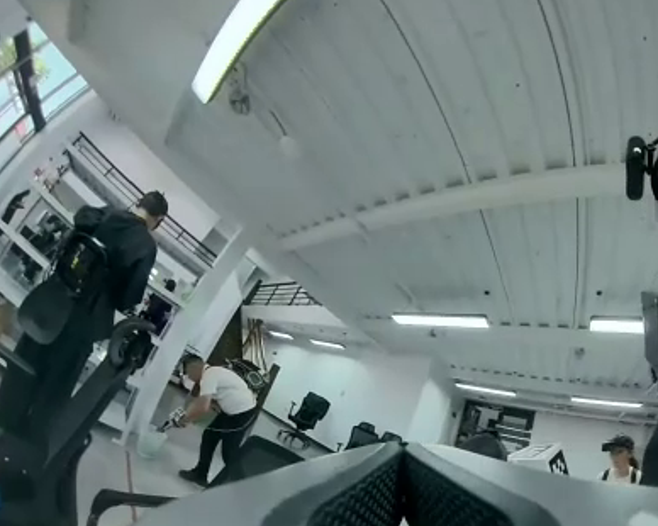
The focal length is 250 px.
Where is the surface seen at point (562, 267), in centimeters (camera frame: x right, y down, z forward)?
(199.7, -5.6, 165.9)

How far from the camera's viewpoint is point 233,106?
174.9 centimetres

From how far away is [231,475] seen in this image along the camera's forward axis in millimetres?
729

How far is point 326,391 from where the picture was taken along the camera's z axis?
5.42 m

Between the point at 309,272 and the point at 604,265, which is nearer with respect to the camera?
the point at 604,265

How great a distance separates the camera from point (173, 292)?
266.7cm

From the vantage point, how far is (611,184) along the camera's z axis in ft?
2.98

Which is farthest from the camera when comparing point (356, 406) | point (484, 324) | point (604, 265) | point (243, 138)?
point (356, 406)

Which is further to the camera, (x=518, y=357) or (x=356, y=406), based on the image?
(x=356, y=406)

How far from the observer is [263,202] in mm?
3262

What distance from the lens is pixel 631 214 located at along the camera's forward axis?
1.00m

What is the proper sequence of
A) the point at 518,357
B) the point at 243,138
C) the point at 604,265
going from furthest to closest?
the point at 518,357 > the point at 243,138 > the point at 604,265

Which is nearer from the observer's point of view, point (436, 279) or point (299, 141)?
point (299, 141)

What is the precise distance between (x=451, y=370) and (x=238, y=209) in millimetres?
4909

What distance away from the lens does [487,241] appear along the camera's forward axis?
198.5cm

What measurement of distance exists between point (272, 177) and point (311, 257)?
1307 millimetres

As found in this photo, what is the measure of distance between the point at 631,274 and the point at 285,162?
3309mm

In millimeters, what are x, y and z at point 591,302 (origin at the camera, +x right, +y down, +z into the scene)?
(2534, 277, 1663)

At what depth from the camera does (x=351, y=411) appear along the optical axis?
4711mm

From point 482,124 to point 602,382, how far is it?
450.1cm

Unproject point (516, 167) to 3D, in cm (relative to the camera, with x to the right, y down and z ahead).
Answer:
(118.5, -70.4, 140.1)

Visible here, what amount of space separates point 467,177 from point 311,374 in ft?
18.54

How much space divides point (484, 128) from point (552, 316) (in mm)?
2233
